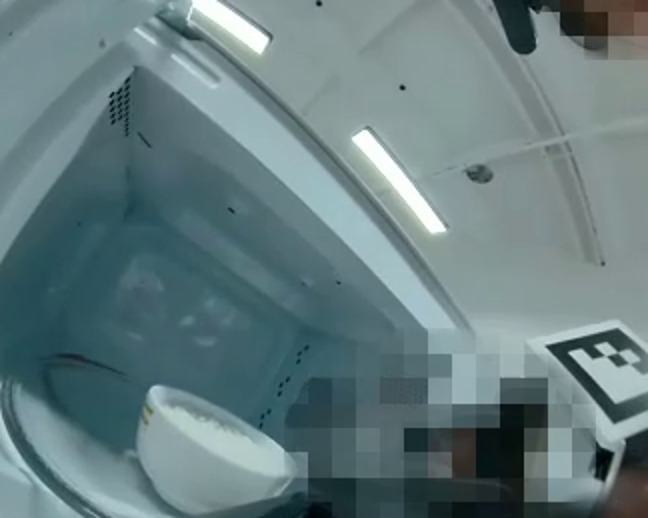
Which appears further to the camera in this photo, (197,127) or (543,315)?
(543,315)

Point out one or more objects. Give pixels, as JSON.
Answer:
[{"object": "bowl", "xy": [203, 445]}]

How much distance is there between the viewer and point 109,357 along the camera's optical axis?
0.280m

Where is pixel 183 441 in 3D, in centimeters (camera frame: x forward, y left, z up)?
(11.3, 6.6, -8.2)

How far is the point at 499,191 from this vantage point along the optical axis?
2862 millimetres

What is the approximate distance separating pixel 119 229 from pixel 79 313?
103mm

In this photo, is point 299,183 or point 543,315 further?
point 543,315

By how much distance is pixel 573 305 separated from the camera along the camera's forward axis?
253.1cm

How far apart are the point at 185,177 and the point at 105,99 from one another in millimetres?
99

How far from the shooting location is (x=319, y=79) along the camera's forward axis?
3091 mm

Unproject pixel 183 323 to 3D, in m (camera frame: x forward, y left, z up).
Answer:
(0.338, 0.172, -0.072)

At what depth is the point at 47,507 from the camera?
66mm

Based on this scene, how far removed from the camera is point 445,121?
276.7 cm

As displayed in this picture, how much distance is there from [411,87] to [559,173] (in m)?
1.484

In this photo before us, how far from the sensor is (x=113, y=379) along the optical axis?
0.246 meters

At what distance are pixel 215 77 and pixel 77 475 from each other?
0.628 ft

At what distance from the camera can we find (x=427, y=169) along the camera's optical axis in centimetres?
330.5

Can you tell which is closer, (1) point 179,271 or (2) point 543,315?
(1) point 179,271
